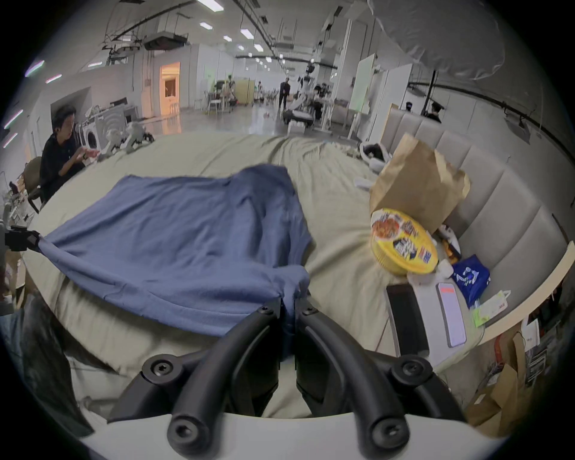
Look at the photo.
[request] How far back from the lens is point column 271, row 206 in cm? Number only.
[reply] 38.4
[request] Estimate how far from the lens point column 349, row 166 is. Use cm. Number only.
[reply] 68.7
[request] What's the distance to point column 293, row 134 from the camera position in cm? Number only.
[reply] 290.0
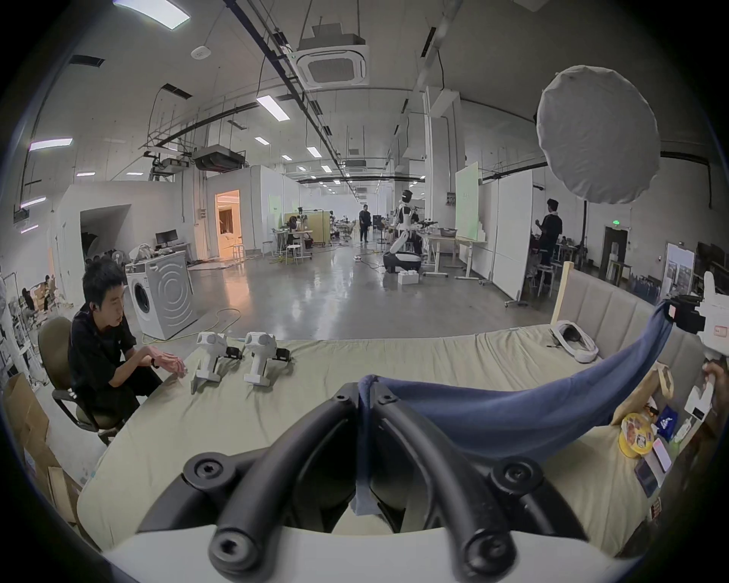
[request] How far back from the lens is point column 472, row 298 in cm? Number only.
[reply] 280.7
[request] Estimate how far from the lens point column 463, row 257 is. Use cm. Number only.
[reply] 463.2
[request] What's the distance to point column 402, row 210 from the camera position in cm? Number only.
[reply] 364.4
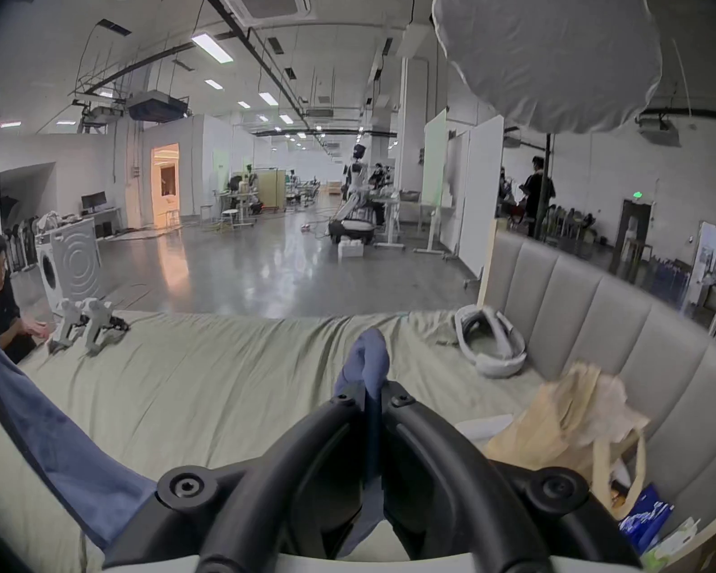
[request] How far back from the lens is point column 290, row 256 in cm? Number only.
[reply] 344.7
[request] Estimate how far from the lens point column 162, row 325 is. Use cm. Number only.
[reply] 81.2
[request] What's the distance to point column 453, row 364 from the camera position in cm? Number only.
[reply] 69.7
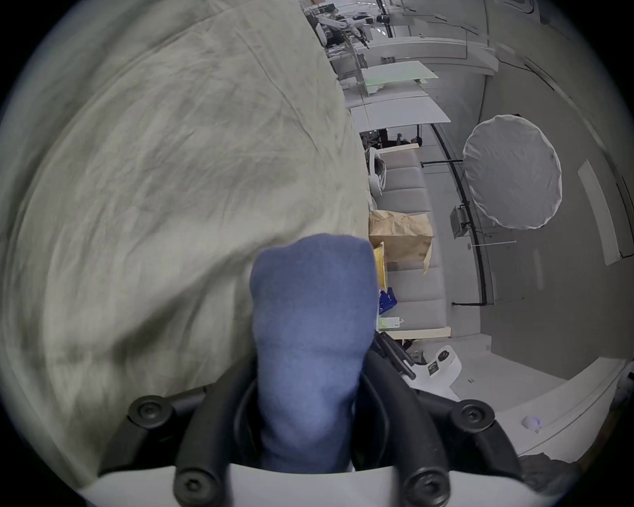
[request] How far back from the lens is point column 428, row 385 in cm? Number only.
[reply] 15.4
[request] Estimate how far from the lens point column 439, row 183 is. Use cm. Number only.
[reply] 646.7
[request] What's the distance to point column 269, row 244 from the camera position in cm? Number only.
[reply] 13.4
